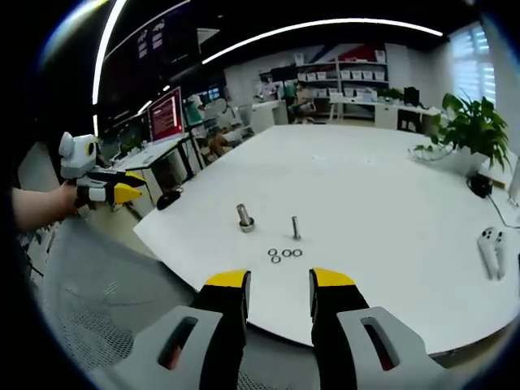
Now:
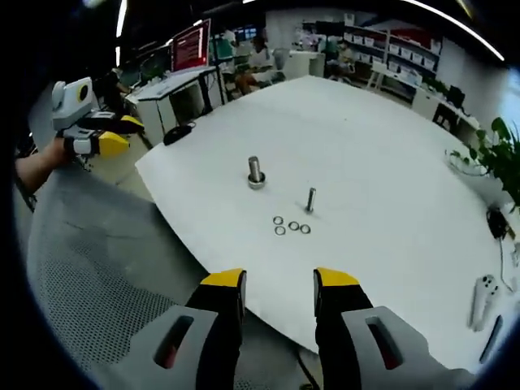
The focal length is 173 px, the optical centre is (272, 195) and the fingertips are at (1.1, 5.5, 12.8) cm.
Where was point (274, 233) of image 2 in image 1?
[271, 262]
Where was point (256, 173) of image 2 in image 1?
[245, 218]
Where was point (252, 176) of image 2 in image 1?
[242, 222]
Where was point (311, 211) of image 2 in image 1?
[299, 238]
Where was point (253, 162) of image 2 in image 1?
[241, 209]
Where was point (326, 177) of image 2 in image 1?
[306, 207]
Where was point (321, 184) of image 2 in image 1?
[303, 214]
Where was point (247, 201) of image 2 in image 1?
[241, 243]
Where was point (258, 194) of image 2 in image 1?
[250, 235]
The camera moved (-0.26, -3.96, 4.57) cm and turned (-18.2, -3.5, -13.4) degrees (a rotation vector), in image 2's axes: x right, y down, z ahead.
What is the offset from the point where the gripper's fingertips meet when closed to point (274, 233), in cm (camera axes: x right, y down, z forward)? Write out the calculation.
In image 1: (271, 262)
Lens distortion: too large to triangulate
Depth ≈ 28.2 cm
Right of the camera ≈ 0.2 cm
Down from the camera ≈ 6.3 cm
Offset = (right, down, depth) - fingertips = (0.2, 6.3, 28.2) - (1.1, 5.5, 12.8) = (-0.9, 0.8, 15.4) cm
Between the fingers? no
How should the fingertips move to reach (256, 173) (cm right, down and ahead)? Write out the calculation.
In image 1: (245, 218)
Lens distortion: small
With the camera's turn undone = (245, 218) rotated by (18.2, 3.5, 13.4) degrees = (257, 157)
Disparity in y = 157 - 173 = -16 px
Pixels from centre = 157 - 195 = -38 px
Depth = (focal length × move down - pixels from centre × move ahead) / disparity = (173 × (-3.96) - (-38) × 4.57) / (-16) = (-685.08 - (-173.66)) / (-16) = -511.42 / (-16) = 32.0 cm
Right of the camera ≈ -3.1 cm
Down from the camera ≈ -4.1 cm
Offset = (right, down, depth) - fingertips = (-3.1, -4.1, 32.0) - (1.1, 5.5, 12.8) = (-4.2, -9.6, 19.2) cm
Between the fingers? no
